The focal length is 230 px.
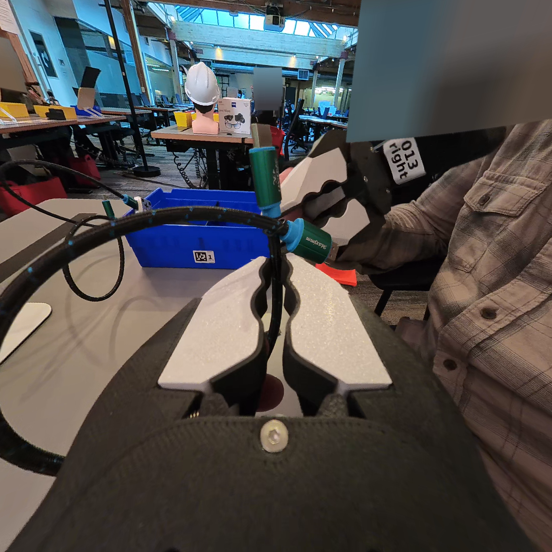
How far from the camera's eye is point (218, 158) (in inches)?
107.19

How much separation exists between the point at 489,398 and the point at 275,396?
21.8 cm

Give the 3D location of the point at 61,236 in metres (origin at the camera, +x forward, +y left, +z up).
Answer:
(0.554, 0.513, 0.095)

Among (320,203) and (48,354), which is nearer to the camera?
(320,203)

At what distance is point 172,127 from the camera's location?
1.913m

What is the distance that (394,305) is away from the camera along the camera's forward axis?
1.481 m

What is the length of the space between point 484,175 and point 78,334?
22.79 inches

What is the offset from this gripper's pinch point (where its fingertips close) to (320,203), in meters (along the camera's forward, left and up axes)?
(0.062, -0.039, 0.053)

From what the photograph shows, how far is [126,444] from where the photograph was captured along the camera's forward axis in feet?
0.168

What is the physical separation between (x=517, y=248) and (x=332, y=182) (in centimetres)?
21.7

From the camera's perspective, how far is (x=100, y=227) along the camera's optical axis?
77 millimetres

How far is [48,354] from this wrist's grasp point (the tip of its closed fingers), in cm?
36.2

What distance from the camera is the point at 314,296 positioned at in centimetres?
9.4

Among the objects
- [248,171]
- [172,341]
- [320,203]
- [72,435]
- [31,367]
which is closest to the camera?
[172,341]

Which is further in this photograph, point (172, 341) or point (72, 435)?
point (72, 435)

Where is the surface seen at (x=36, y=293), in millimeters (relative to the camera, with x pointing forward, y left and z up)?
(394, 408, -31)

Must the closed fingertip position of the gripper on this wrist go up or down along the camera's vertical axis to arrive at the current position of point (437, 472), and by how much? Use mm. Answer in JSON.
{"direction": "down", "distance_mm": 48}

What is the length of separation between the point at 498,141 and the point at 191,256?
17.37 inches

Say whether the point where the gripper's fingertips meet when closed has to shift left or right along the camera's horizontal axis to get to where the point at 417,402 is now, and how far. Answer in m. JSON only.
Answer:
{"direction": "right", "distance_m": 0.036}

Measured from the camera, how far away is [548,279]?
0.691ft

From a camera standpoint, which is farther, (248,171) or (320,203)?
(248,171)

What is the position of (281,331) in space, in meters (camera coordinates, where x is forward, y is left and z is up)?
(0.365, -0.009, -0.087)

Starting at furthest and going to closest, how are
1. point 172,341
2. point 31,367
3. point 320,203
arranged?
point 31,367 > point 320,203 > point 172,341

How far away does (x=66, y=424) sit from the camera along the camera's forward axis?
0.802 ft

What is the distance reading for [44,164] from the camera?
0.360 metres

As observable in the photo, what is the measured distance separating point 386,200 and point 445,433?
20.0 centimetres
